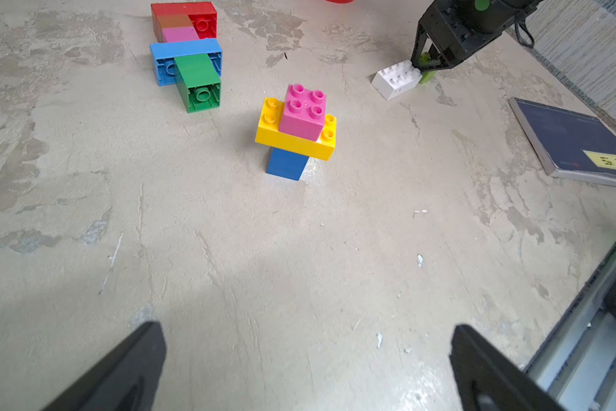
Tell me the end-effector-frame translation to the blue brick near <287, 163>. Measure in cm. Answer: It's 2.1cm left, 2.8cm down and 17.3cm forward in the gripper's frame.
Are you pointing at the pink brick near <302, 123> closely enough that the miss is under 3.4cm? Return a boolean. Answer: True
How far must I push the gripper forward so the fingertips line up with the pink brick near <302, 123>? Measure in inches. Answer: Approx. 5.8in.
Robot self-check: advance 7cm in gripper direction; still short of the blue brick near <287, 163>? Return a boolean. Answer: True
